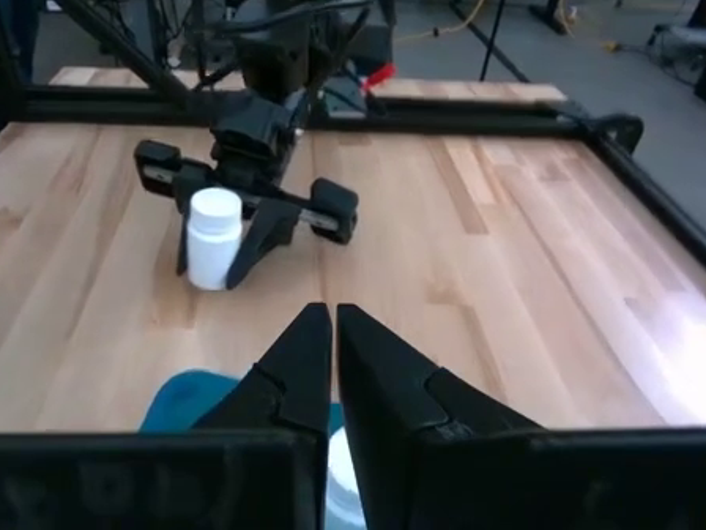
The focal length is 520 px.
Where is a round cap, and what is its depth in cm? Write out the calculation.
Location: (215, 204)
Opposite edges: (191, 211), (241, 211)
Apparent size = 241 − 191 = 50 px
Physical size ≈ 3.5 cm
Distance from the camera = focal length × physical size / apparent size = 520 × 3.5 / 50 = 36.4 cm
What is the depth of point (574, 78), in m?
3.205
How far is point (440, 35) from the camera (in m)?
3.699
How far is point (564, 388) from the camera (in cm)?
35.4
